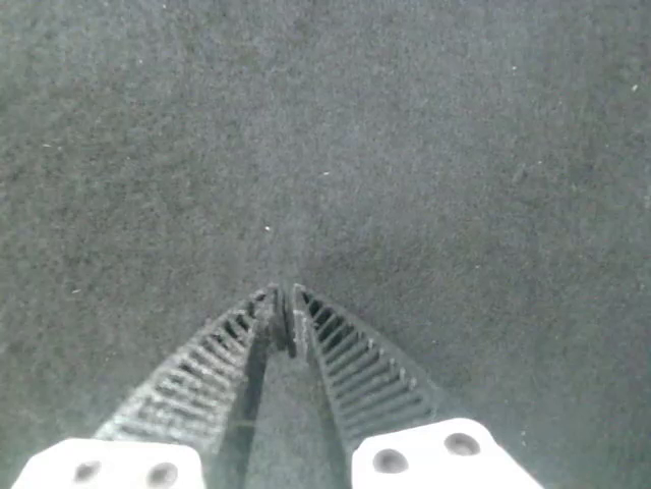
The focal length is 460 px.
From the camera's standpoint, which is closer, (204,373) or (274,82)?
(204,373)

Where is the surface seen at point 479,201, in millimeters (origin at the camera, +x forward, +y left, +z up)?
(144, -50, 11)

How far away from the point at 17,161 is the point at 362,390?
0.417 feet

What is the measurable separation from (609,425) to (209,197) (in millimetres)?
147

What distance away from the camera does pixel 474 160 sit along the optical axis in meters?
0.144

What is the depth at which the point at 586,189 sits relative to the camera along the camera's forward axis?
14.4 cm

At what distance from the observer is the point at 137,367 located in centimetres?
13.7

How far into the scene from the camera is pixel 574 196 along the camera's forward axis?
0.144 m

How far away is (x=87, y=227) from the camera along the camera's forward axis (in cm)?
14.5

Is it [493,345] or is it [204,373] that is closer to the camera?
[204,373]

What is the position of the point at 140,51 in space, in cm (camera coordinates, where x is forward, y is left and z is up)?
(14.3, 5.5, 5.7)

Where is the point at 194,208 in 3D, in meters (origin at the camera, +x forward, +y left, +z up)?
(0.144, 0.039, 0.009)

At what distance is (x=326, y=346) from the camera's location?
10.5 cm

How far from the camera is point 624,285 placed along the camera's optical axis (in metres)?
0.146

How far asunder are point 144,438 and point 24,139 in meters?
0.110

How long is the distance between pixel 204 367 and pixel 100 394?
61 millimetres

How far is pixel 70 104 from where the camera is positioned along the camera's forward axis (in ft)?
0.472

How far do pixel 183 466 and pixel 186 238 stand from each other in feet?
0.272

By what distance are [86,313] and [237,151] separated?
0.068m

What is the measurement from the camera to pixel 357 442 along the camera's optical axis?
80 millimetres

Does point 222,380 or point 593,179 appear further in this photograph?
point 593,179
